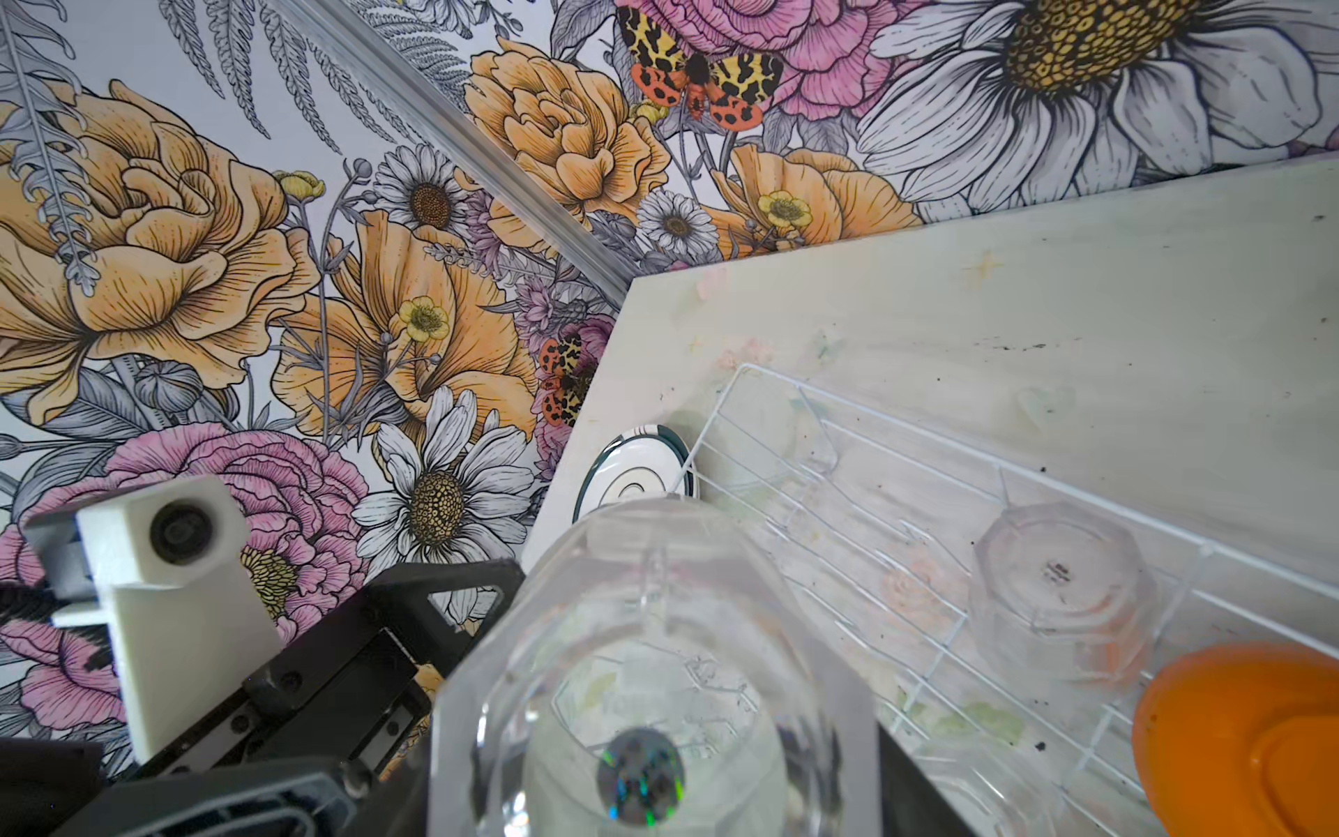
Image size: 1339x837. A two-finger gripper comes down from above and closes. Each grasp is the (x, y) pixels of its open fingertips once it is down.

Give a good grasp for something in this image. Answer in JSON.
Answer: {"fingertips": [[957, 608], [1172, 578]]}

